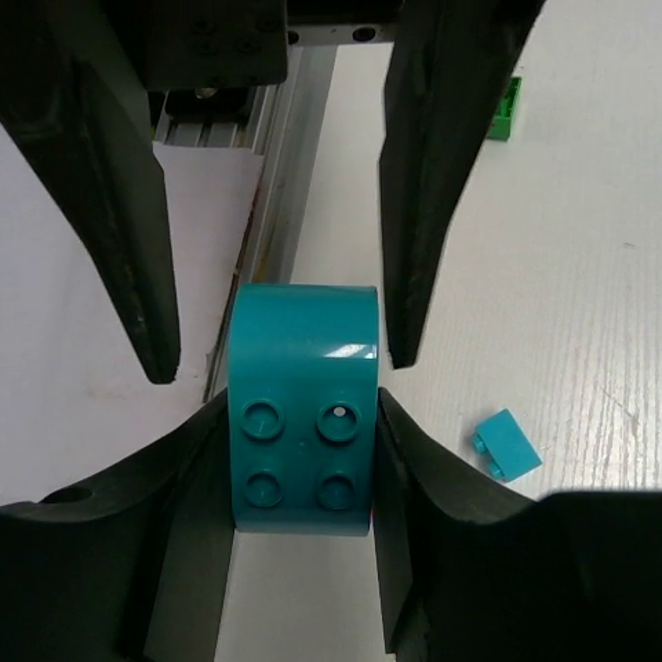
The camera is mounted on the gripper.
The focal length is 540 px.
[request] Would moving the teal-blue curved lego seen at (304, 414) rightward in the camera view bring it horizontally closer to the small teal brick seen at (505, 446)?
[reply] yes
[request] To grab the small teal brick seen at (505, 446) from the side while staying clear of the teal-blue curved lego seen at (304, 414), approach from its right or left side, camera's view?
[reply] right
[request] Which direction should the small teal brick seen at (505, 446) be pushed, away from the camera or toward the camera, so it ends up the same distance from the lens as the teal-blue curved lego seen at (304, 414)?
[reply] toward the camera
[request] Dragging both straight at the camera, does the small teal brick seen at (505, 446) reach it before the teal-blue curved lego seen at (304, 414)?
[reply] no
